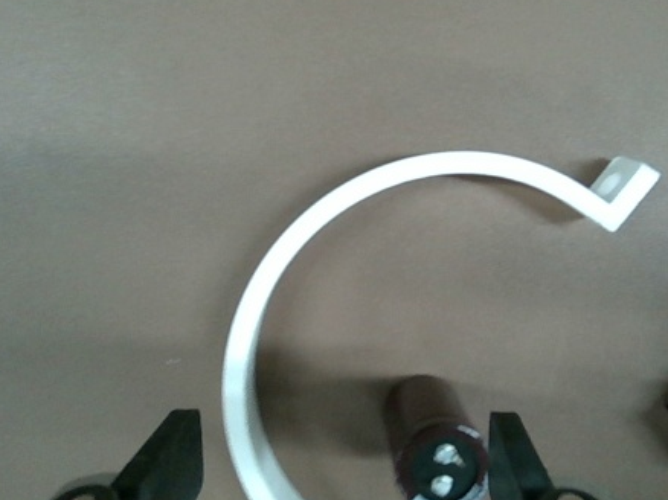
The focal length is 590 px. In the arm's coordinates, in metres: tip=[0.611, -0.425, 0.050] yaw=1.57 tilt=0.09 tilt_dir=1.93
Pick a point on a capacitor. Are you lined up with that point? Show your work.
Capacitor: at (441, 455)
Where the gripper would land: (341, 391)
Offset right in the image ~ 0.028 m
Offset up in the image ~ -0.004 m
Image right, in the arm's axes = (cos(yaw), sin(yaw)) = (cos(1.57), sin(1.57)) = (0.001, 1.000)
Image up, in the arm's axes = (-sin(yaw), cos(yaw)) = (-1.000, 0.001)
Move = offset right * image right + offset up * image up = 0.028 * (0.001, 1.000) + (-0.004) * (-1.000, 0.001) = (0.004, 0.028) m
New position = tip + move = (0.611, -0.425) + (0.004, 0.028) = (0.615, -0.397) m
Distance to move = sqrt(0.004**2 + 0.028**2) = 0.028 m
Lined up (within 0.02 m)? 0.028 >= 0.02, so no
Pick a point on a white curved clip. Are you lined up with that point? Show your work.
White curved clip: at (342, 198)
Where the gripper would land: (341, 391)
Offset right in the image ~ 0.002 m
Offset up in the image ~ 0.070 m
Image right, in the arm's axes = (cos(yaw), sin(yaw)) = (cos(1.57), sin(1.57)) = (0.001, 1.000)
Image up, in the arm's axes = (-sin(yaw), cos(yaw)) = (-1.000, 0.001)
Move = offset right * image right + offset up * image up = 0.002 * (0.001, 1.000) + 0.070 * (-1.000, 0.001) = (-0.070, 0.002) m
New position = tip + move = (0.611, -0.425) + (-0.070, 0.002) = (0.541, -0.423) m
Distance to move = sqrt((-0.070)**2 + 0.002**2) = 0.070 m
Lined up (within 0.02 m)? 0.070 >= 0.02, so no
